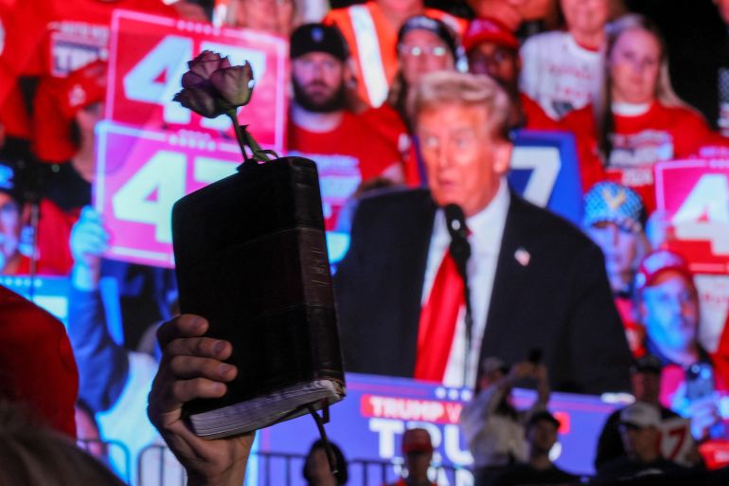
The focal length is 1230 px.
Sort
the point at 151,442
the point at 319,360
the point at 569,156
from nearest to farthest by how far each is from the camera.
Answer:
the point at 319,360, the point at 151,442, the point at 569,156

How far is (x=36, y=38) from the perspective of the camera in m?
6.05

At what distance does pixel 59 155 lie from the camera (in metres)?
5.94

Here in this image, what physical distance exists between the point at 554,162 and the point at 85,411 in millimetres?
2903

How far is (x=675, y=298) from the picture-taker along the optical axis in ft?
22.8

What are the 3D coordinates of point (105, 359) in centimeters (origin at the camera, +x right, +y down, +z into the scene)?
(-123, 55, 584)

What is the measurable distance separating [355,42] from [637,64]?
178cm

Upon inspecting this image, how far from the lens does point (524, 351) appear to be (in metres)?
6.41

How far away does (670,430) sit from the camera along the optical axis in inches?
194

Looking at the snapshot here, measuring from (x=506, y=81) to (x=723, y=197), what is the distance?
151 cm

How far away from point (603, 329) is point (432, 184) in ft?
4.00

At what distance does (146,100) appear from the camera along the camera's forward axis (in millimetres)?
6215

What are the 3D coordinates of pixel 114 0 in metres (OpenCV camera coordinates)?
(-1.27, -1.23, 6.25)

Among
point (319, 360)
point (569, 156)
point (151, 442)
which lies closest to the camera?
point (319, 360)

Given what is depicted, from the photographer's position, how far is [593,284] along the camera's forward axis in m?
6.73

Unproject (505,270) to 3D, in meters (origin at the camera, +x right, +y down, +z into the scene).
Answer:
(0.74, 0.15, 6.50)

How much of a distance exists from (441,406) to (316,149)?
1.49 metres

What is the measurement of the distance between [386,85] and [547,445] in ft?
8.84

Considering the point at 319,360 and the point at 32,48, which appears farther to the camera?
the point at 32,48

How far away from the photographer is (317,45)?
6496 mm

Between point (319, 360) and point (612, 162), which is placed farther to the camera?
point (612, 162)

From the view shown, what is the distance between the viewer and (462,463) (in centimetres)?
611

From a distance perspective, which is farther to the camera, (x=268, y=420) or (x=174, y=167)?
(x=174, y=167)
